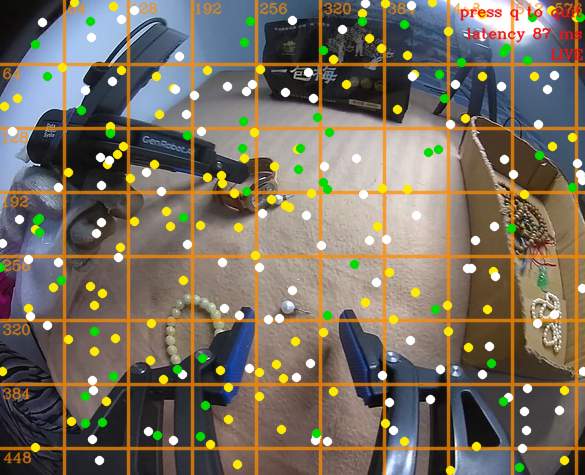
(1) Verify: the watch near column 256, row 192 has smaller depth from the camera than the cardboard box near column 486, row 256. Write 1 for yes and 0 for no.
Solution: 0
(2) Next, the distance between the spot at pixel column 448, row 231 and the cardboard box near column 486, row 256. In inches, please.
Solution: approximately 2.1 inches
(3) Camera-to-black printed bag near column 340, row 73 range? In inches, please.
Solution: approximately 9.5 inches
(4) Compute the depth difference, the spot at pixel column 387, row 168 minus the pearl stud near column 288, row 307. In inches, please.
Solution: approximately 2.5 inches
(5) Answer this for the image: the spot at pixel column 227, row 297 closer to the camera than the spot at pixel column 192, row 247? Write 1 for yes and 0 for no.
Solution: 1
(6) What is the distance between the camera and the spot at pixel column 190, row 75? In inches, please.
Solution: approximately 15.6 inches
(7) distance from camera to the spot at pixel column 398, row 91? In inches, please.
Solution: approximately 8.6 inches
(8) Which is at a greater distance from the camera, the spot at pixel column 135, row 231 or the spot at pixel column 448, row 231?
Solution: the spot at pixel column 135, row 231
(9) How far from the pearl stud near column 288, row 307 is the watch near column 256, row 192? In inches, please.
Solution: approximately 3.8 inches
